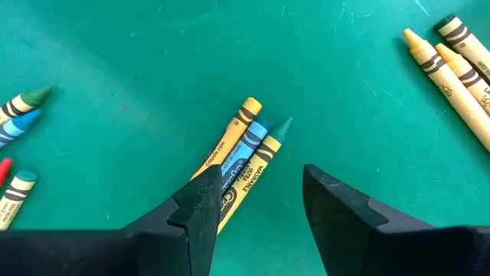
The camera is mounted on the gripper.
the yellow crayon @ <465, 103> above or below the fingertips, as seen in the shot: Above
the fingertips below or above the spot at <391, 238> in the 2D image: Above
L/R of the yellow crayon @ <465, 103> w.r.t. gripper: Right
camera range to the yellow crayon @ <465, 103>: 117 mm
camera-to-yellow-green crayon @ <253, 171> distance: 121 mm
